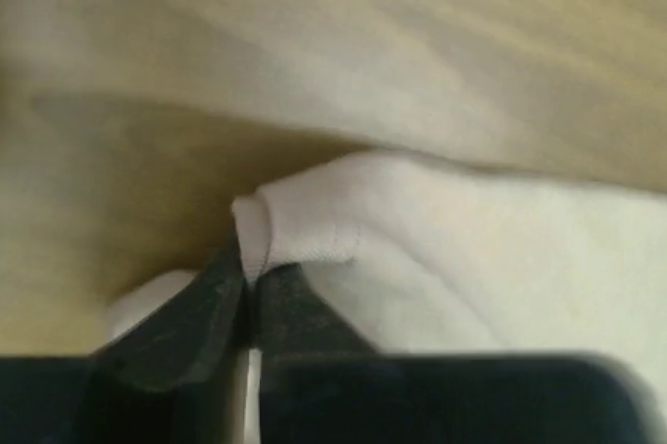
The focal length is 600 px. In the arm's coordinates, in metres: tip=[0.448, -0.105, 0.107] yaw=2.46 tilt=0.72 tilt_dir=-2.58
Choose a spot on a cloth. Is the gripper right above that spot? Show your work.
Cloth: at (440, 258)
Going straight down, the gripper lands at: (206, 181)
Gap right in the image ≈ 0.098 m
Gap up in the image ≈ -0.039 m
Image right, in the arm's axes = (cos(yaw), sin(yaw)) = (cos(2.46), sin(2.46)) = (-0.777, 0.630)
Image up, in the arm's axes = (-sin(yaw), cos(yaw)) = (-0.630, -0.777)
Move = gap right × image right + gap up × image up = 0.098 × (-0.777, 0.630) + (-0.039) × (-0.630, -0.777) = (-0.052, 0.092) m
Goal = tip + move = (0.448, -0.105) + (-0.052, 0.092) = (0.396, -0.013) m
Distance to move = √((-0.052)² + 0.092²) = 0.106 m
Lined up (within 0.02 m)? 0.106 ≥ 0.02, so no
